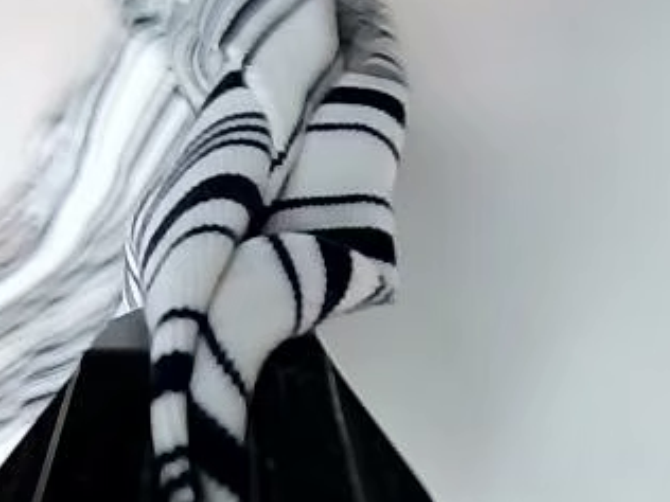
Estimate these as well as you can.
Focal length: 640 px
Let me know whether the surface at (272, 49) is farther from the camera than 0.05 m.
yes
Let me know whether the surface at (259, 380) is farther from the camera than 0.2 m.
no
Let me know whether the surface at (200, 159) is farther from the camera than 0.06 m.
yes
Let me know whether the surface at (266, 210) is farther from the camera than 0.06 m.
yes
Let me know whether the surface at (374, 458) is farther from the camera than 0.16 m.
no
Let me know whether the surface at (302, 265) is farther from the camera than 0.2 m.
no
